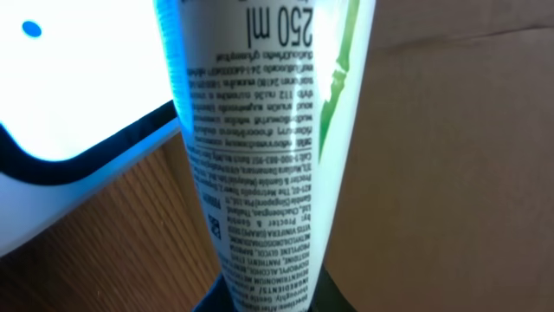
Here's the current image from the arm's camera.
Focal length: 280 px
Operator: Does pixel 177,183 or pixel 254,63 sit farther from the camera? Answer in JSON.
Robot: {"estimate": "pixel 177,183"}
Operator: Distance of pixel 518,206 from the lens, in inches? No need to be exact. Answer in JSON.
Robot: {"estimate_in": 9}
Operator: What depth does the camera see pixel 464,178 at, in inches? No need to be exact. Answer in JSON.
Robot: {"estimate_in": 9}
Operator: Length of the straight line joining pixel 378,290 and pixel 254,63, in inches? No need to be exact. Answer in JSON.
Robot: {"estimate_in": 13}
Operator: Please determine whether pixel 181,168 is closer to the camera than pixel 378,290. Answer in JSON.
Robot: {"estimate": true}
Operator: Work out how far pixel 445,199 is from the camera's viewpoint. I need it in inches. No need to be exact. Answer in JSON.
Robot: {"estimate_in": 9}
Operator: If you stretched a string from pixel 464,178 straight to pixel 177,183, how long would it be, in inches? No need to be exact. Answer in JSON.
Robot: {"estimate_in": 9}
